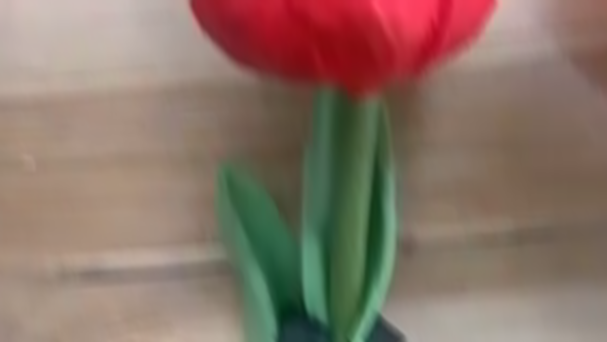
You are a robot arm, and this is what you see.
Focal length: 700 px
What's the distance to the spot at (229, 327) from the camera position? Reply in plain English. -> About 0.110 m.
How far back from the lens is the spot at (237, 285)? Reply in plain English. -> Somewhere near 0.108 m.
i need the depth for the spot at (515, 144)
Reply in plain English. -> The camera is 0.101 m from the spot at (515, 144).
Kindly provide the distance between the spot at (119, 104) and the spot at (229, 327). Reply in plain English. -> 0.039 m
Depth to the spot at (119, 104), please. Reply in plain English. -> Looks like 0.101 m.
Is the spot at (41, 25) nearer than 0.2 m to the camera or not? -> yes
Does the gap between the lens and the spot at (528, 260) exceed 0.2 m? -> no
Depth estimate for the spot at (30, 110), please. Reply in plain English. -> The depth is 0.101 m.
